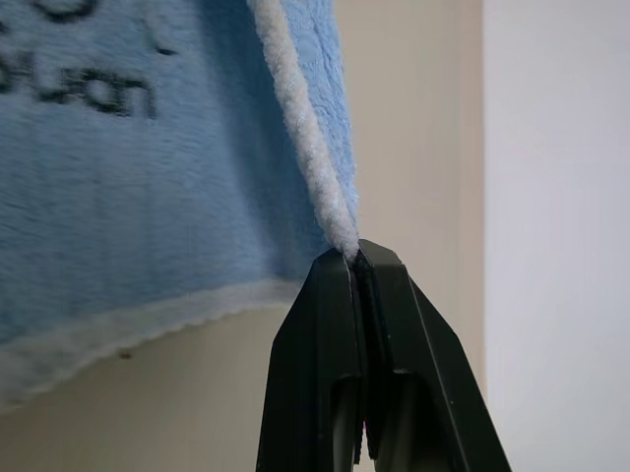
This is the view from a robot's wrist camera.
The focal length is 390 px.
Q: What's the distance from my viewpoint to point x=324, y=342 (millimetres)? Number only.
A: 62
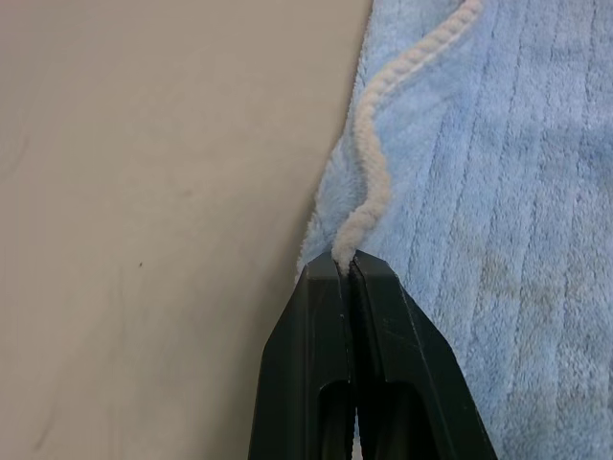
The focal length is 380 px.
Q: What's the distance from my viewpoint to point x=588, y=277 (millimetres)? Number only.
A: 97
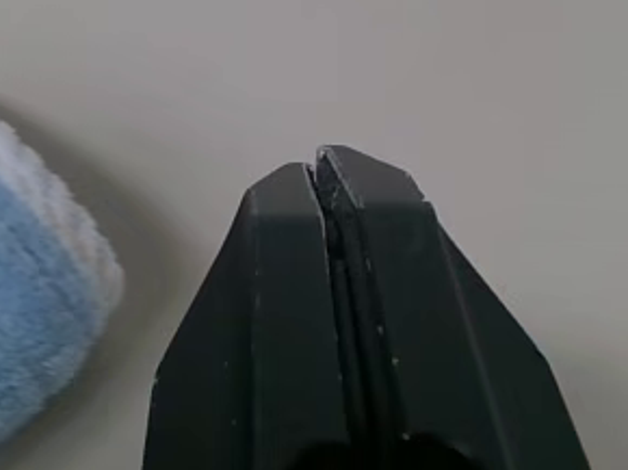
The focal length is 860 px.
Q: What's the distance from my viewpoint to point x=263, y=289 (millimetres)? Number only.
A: 68
